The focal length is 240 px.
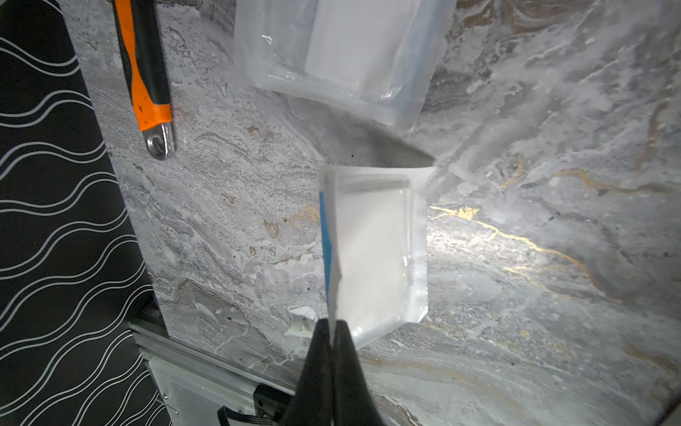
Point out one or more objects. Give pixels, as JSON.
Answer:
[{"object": "white gauze packet", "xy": [371, 254]}]

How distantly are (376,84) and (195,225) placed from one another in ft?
0.64

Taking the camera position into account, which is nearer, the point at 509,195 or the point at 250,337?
the point at 509,195

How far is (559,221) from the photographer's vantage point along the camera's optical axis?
0.13 meters

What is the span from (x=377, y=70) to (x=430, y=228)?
0.10 meters

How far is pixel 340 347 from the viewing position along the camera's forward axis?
3.01 inches

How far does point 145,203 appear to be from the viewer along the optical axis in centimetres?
23.5

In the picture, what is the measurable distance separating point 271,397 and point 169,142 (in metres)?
0.28

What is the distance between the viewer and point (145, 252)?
26.8 cm

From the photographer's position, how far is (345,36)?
12.8 centimetres

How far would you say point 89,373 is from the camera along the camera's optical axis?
0.29 meters

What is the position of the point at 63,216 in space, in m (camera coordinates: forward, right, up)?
(0.240, -0.275, -0.014)

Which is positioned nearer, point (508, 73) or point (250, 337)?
point (508, 73)

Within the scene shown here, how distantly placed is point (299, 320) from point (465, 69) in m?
0.22

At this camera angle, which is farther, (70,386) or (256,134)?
(70,386)

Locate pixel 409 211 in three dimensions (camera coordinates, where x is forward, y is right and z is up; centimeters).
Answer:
(15.2, 4.8, -0.6)

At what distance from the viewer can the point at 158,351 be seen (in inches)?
13.33

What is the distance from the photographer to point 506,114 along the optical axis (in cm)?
12.1
